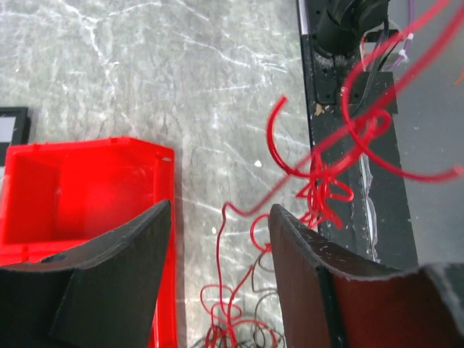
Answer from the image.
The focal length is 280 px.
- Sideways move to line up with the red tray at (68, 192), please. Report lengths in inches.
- Left: 8.5 in
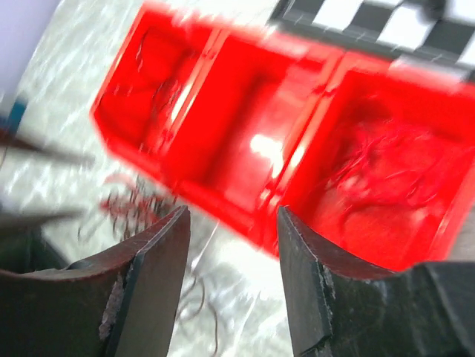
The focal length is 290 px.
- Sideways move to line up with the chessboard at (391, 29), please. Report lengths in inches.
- Right: 5.7 in
